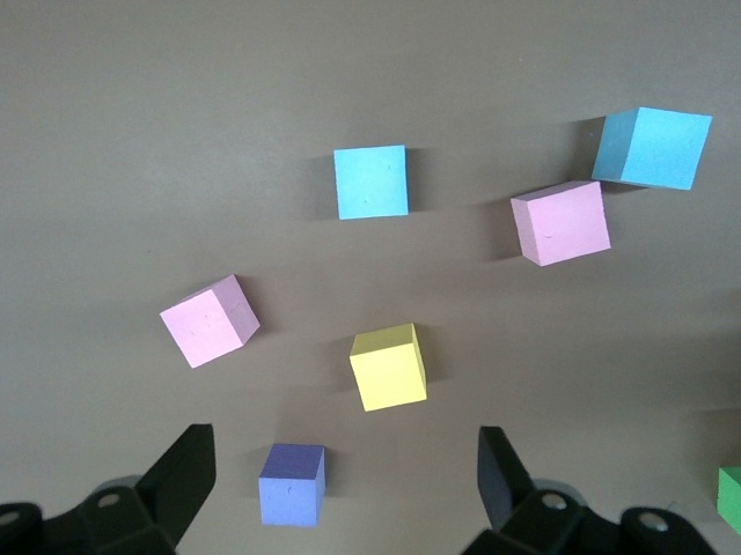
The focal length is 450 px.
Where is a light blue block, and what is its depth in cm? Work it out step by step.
Location: (650, 145)
Edges: (646, 185), (657, 108)
Apparent size = sqrt((657 - 646)**2 + (185 - 108)**2) = 78 px
Actual size ~ 6.1 cm
Distance from the camera = focal length * actual size / apparent size = 450 * 6.1 / 78 = 35.2 cm
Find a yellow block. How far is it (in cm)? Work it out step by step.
Location: (384, 355)
Edges: (379, 329), (395, 405)
Apparent size = sqrt((395 - 379)**2 + (405 - 329)**2) = 78 px
Actual size ~ 7.9 cm
Distance from the camera = focal length * actual size / apparent size = 450 * 7.9 / 78 = 45.6 cm
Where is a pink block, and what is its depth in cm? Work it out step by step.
Location: (212, 323)
Edges: (176, 341), (248, 304)
Apparent size = sqrt((248 - 176)**2 + (341 - 304)**2) = 81 px
Actual size ~ 7.8 cm
Distance from the camera = focal length * actual size / apparent size = 450 * 7.8 / 81 = 43.3 cm
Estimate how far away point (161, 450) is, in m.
0.533
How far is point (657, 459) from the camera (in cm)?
50.4
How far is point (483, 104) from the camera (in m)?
0.422
